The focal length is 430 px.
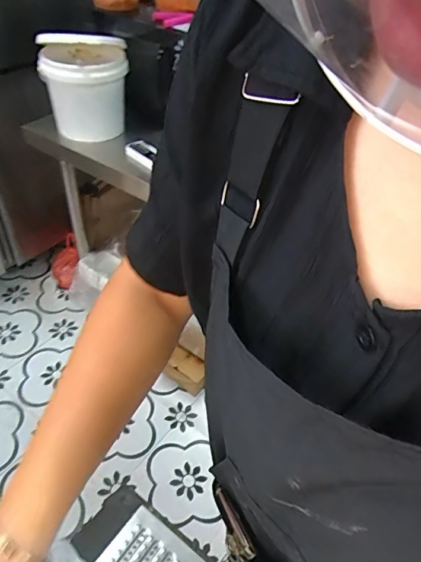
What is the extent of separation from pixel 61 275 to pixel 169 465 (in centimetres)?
85.3

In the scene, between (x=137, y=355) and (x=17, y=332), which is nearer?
(x=137, y=355)

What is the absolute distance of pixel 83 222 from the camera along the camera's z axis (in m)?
1.426

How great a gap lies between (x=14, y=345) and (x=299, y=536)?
1.461 metres

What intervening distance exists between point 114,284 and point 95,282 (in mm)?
1113

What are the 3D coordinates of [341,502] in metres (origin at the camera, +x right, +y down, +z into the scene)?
(0.064, 0.109, 0.210)

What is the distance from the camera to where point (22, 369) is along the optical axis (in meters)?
1.457

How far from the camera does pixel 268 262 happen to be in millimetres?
237

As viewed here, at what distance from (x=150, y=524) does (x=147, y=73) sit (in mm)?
1206

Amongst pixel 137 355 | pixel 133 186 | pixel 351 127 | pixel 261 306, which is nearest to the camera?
pixel 351 127

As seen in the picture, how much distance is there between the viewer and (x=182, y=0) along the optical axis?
1129mm

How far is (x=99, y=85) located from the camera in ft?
3.556

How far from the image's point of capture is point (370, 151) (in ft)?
0.612

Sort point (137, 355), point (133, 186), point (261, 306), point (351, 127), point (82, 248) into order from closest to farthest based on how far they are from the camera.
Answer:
point (351, 127) → point (261, 306) → point (137, 355) → point (133, 186) → point (82, 248)

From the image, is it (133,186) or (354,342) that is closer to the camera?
(354,342)

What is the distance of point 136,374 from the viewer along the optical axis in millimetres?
373

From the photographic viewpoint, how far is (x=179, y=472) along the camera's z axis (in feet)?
4.145

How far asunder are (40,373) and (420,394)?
1458 mm

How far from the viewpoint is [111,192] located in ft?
4.841

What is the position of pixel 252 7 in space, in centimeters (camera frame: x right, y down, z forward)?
(2.2, -14.1, 21.9)

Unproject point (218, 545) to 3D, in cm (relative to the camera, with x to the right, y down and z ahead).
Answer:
(2.1, 69.9, 113.0)

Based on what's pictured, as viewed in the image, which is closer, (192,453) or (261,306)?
(261,306)

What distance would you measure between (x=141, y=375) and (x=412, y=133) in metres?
0.315
